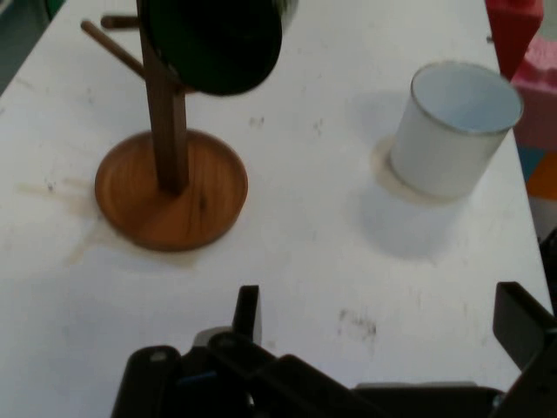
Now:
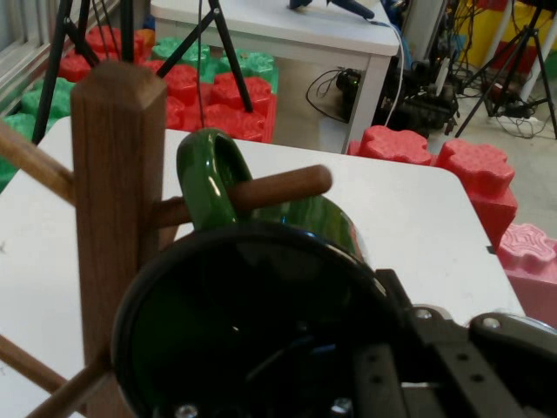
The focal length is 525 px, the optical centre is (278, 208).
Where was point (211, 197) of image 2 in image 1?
out of view
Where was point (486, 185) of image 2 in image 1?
out of view
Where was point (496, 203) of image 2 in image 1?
[523, 12]
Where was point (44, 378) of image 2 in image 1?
[117, 52]
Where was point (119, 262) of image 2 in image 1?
out of view
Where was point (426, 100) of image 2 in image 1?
out of view
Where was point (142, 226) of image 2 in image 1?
out of view
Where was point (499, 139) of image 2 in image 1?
out of view
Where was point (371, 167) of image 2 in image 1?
out of view
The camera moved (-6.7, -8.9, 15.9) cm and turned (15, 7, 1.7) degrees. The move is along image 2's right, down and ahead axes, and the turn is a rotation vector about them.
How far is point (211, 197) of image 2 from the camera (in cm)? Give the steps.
Same point in image 1: out of view, so can't triangulate
Estimated depth ≈ 15.0 cm
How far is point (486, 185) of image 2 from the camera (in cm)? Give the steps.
Same point in image 1: out of view, so can't triangulate
Estimated depth ≈ 93.5 cm
